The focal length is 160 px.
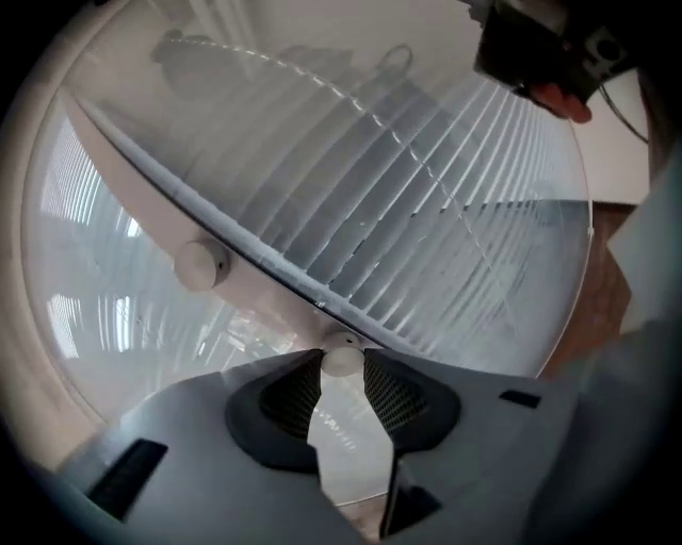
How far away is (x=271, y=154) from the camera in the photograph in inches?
3.97

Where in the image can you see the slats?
(415, 214)

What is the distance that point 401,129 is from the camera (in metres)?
0.108
